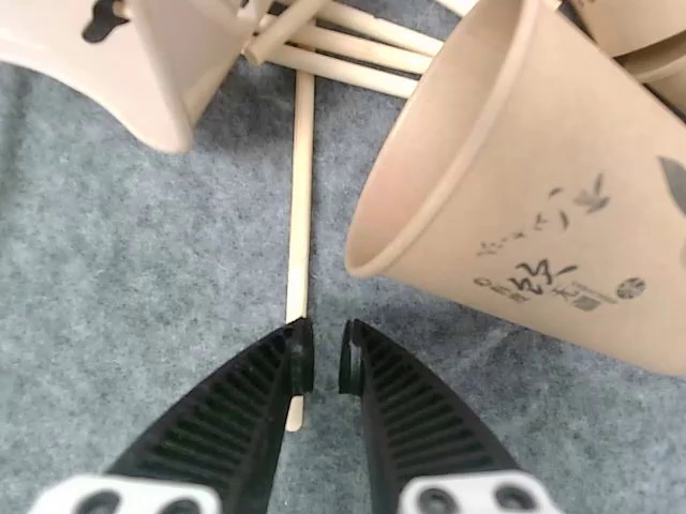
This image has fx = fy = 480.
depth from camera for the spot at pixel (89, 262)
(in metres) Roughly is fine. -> Its depth is about 0.13 m.
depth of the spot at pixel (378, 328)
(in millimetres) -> The spot at pixel (378, 328) sits about 144 mm away.
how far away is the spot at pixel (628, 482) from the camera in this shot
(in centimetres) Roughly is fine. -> About 15 cm.
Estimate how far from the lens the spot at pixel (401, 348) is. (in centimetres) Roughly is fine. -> Depth: 12 cm.
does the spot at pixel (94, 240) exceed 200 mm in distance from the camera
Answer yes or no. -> No
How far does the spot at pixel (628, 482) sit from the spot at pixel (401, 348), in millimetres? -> Just about 95 mm.
